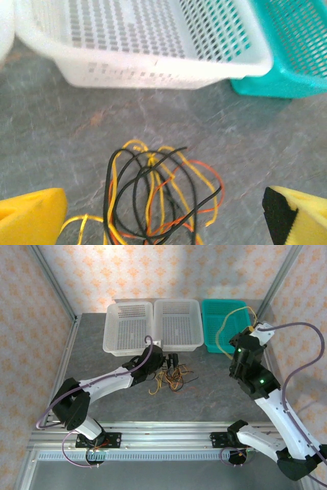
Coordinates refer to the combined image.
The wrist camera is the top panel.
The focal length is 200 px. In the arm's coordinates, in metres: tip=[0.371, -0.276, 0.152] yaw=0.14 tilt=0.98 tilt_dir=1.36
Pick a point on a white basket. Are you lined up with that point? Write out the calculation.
White basket: at (153, 46)
Going straight down, the gripper lands at: (108, 207)
Gap right in the image ≈ 0.043 m
Gap up in the image ≈ 0.227 m
Image right, in the arm's axes = (cos(yaw), sin(yaw)) = (cos(0.14), sin(0.14)) = (0.990, 0.140)
Image up, in the arm's axes = (-sin(yaw), cos(yaw)) = (-0.140, 0.990)
Move = gap right × image right + gap up × image up = 0.043 × (0.990, 0.140) + 0.227 × (-0.140, 0.990) = (0.011, 0.231) m
Target = tip + move = (0.371, -0.276) + (0.011, 0.231) = (0.382, -0.045) m
Length of the move = √(0.011² + 0.231²) = 0.231 m
Lined up (within 0.02 m)? 0.231 ≥ 0.02, so no
